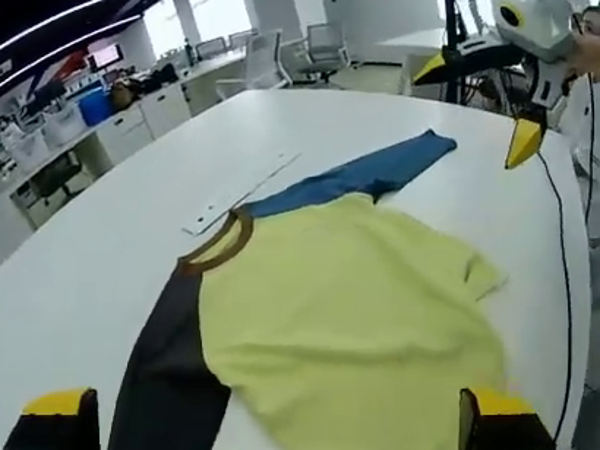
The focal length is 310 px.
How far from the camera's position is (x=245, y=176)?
0.604 meters

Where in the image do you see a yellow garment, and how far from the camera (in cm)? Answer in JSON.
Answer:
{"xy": [351, 330], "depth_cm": 30.0}

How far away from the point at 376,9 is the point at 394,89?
5.825 feet

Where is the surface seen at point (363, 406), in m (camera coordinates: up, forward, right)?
(-0.158, 0.234, 0.059)

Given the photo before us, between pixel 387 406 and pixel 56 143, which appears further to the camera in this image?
pixel 56 143

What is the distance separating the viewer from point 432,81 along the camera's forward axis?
30.1 centimetres

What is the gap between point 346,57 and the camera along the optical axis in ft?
10.522

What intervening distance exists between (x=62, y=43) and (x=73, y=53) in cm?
84.9

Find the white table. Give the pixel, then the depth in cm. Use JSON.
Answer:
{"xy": [44, 330], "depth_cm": 36.7}

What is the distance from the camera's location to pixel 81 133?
5.844 ft

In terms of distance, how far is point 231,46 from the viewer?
3908 mm

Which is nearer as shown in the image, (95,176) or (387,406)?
(387,406)

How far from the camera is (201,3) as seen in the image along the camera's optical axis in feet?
17.177

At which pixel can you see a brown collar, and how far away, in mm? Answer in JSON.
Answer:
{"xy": [220, 246], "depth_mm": 441}

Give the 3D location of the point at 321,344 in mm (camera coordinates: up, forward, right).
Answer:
(-119, 293, 23)

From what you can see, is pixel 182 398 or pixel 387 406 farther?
pixel 182 398

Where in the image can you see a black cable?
[565,272]

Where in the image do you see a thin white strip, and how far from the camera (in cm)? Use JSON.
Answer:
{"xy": [242, 192], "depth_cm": 55.6}

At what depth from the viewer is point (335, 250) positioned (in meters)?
0.394

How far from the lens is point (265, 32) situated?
2133 mm

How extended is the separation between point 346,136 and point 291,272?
40.7 cm

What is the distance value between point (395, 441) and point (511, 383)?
0.420 ft
